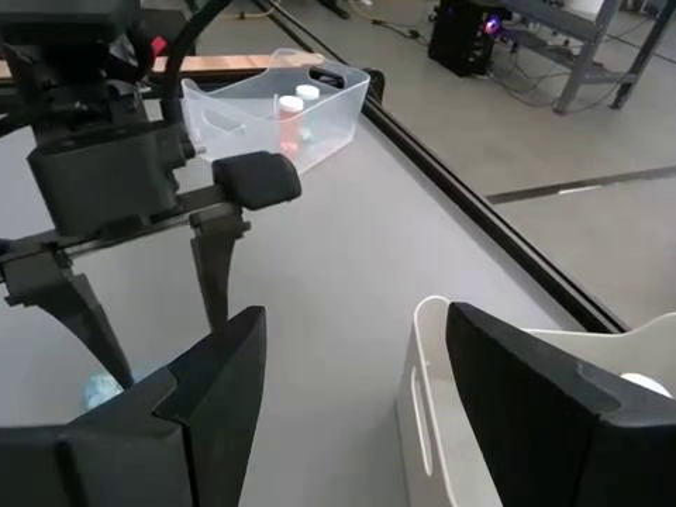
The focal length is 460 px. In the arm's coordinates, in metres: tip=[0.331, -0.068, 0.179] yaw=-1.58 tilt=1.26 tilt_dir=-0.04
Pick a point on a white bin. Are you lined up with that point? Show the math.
White bin: pixel (673, 351)
Where the gripper would land if lowered straight down: below the image
Error right in the image ≈ 0.227 m
Error up in the image ≈ 0.114 m
Image right, in the arm's axes = (cos(yaw), sin(yaw)) = (cos(-1.58), sin(-1.58)) = (-0.009, -1.000)
Image up, in the arm's axes = (-sin(yaw), cos(yaw)) = (1.000, -0.009)
Move = error right · image right + error up · image up = 0.227 · (-0.009, -1.000) + 0.114 · (1.000, -0.009) = (0.112, -0.228) m
Target = tip + move = (0.331, -0.068) + (0.112, -0.228) = (0.443, -0.296) m
Distance to move = √(0.112² + (-0.228)²) = 0.254 m
Lined up (within 0.02 m)? 0.254 ≥ 0.02, so no
